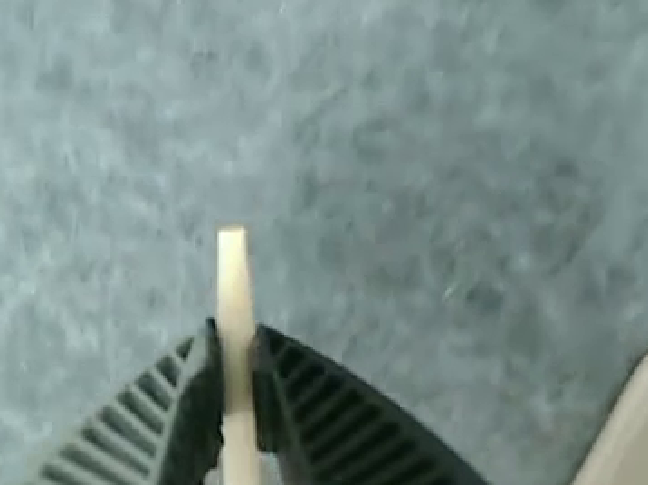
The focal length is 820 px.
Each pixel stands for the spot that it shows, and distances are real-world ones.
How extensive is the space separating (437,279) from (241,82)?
0.200ft

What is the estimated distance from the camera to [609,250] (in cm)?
18.6

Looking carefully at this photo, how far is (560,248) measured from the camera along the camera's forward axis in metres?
0.18

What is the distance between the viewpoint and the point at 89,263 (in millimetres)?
174

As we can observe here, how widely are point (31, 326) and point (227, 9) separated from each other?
79 mm

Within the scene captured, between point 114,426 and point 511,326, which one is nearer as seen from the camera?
point 114,426

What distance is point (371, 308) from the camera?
0.602ft

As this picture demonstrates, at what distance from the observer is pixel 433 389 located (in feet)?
0.61

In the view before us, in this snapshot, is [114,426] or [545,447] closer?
[114,426]

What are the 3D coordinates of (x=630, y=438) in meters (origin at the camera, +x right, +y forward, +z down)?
(0.066, 0.181, 0.043)

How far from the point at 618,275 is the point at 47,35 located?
0.13 meters

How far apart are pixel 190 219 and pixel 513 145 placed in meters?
0.07

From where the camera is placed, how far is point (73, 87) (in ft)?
0.56

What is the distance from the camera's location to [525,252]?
0.18 meters

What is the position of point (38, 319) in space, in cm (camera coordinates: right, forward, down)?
(-6.1, 17.3, 1.6)

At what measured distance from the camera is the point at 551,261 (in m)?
0.18

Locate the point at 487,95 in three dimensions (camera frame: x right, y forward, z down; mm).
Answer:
(35, 178, -32)

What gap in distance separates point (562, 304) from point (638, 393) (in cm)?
2.5

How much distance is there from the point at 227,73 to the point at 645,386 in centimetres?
11.3

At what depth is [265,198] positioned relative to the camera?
0.584ft

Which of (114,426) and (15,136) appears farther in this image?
(15,136)
